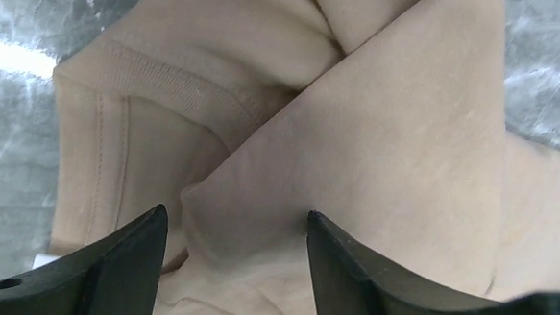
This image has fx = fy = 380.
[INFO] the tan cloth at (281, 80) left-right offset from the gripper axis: 0.017 meters to the right
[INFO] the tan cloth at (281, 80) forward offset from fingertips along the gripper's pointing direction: 0.031 meters
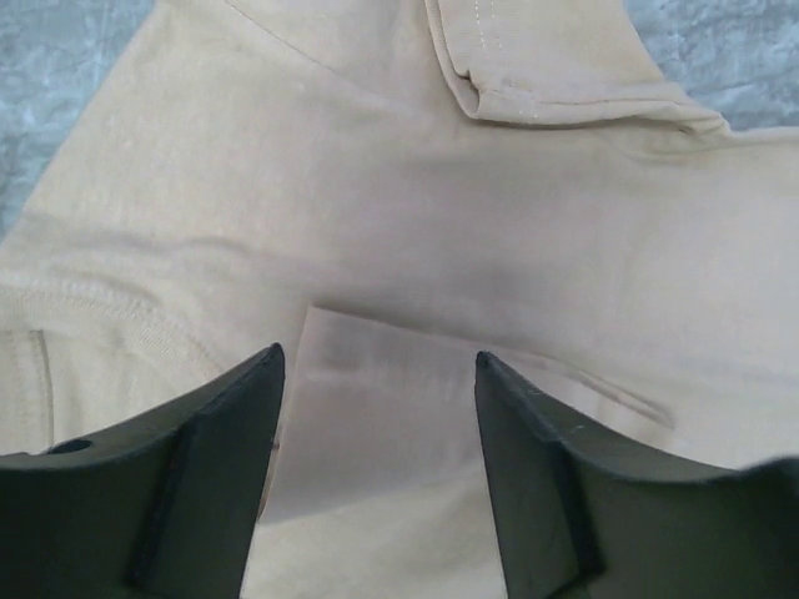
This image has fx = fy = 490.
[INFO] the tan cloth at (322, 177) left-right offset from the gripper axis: 0.024 meters to the left
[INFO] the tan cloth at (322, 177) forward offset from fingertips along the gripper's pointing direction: 0.073 meters
